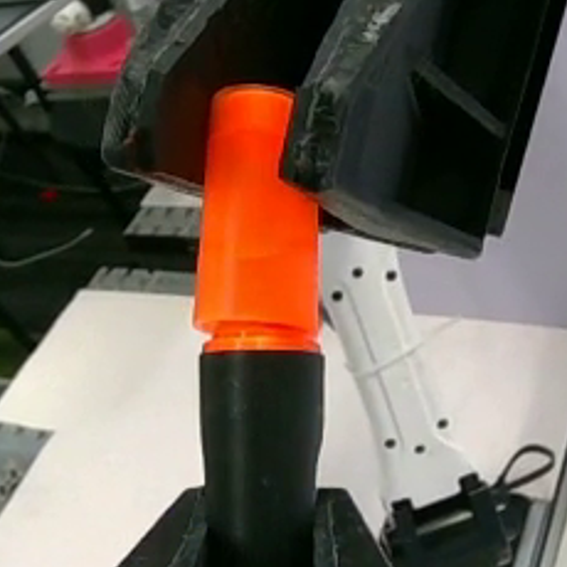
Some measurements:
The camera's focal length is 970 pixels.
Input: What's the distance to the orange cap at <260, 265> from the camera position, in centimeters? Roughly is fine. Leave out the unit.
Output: 12
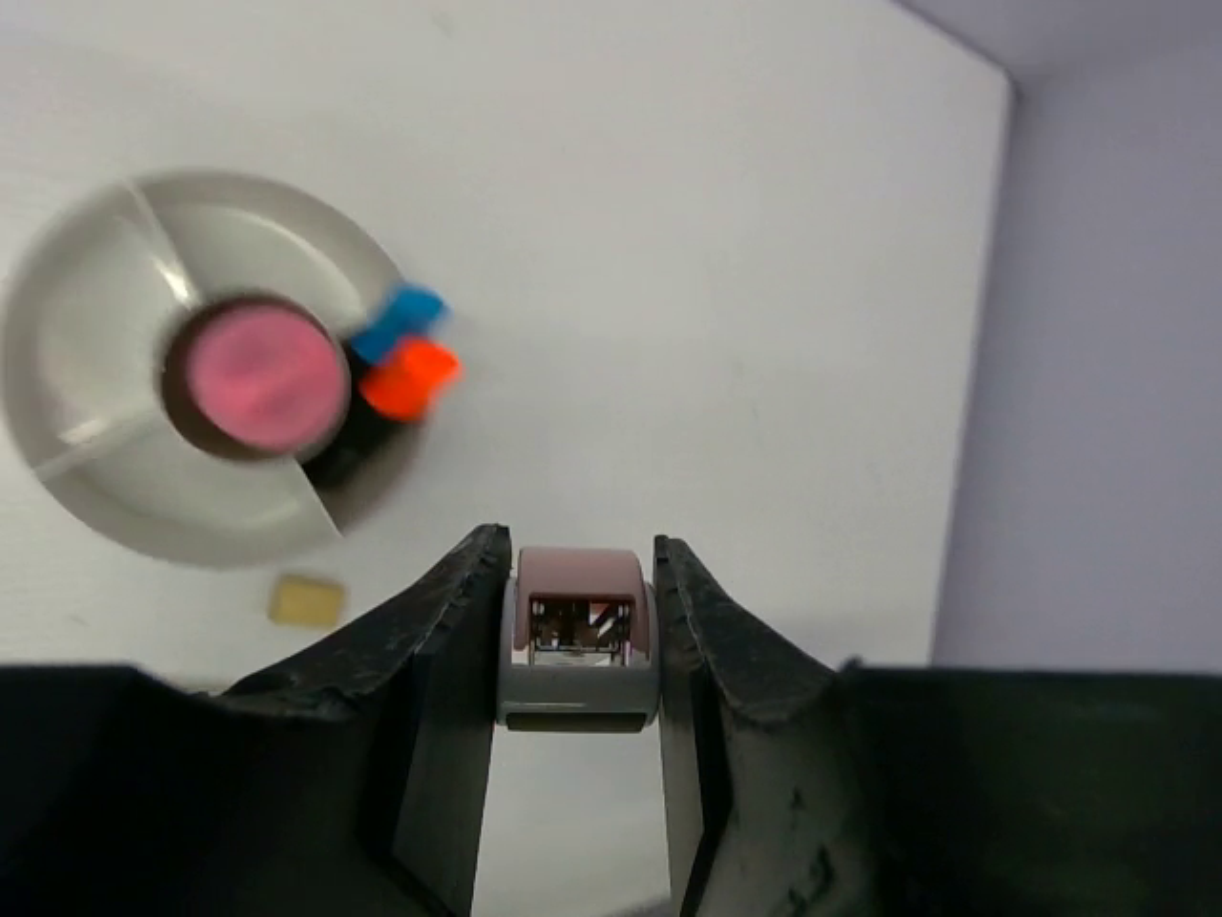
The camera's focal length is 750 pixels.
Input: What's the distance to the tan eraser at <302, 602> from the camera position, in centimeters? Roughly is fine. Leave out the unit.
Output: 38
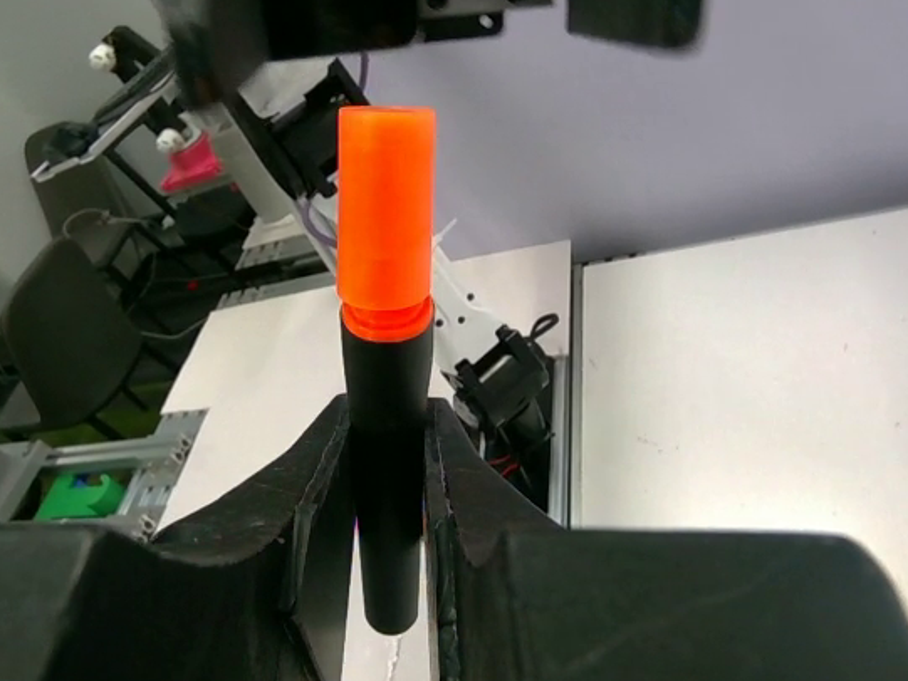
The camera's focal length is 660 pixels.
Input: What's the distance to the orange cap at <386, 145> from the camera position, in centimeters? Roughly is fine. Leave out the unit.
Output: 10
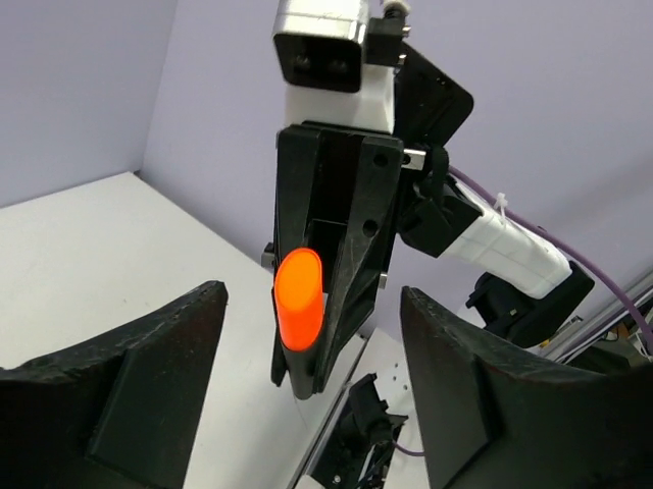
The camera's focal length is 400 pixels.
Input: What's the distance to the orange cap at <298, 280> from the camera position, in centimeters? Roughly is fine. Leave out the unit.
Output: 15
